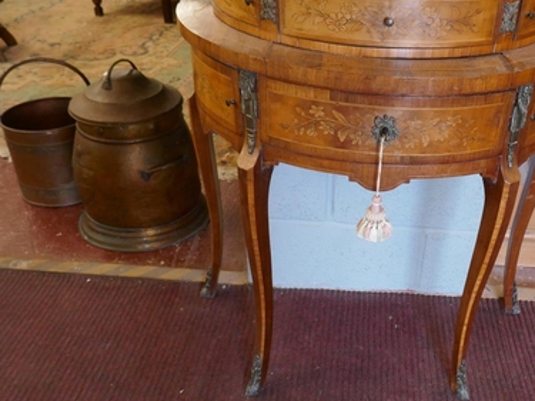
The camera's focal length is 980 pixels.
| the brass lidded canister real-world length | 0.4 metres |
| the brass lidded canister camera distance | 2.3 metres |
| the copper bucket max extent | 0.4 metres |
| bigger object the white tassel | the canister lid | The canister lid |
